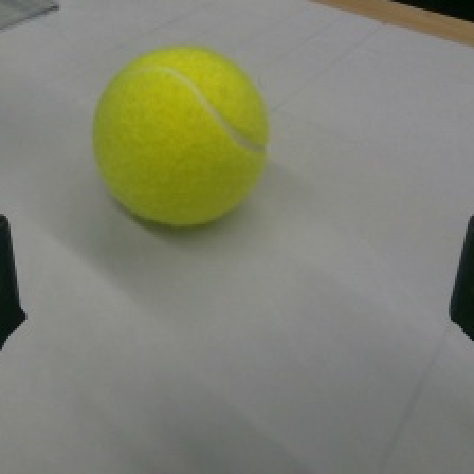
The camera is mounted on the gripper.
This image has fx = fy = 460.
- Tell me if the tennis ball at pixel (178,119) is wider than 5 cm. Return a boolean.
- true
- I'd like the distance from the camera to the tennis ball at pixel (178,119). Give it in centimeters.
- Approximately 14.3 cm.
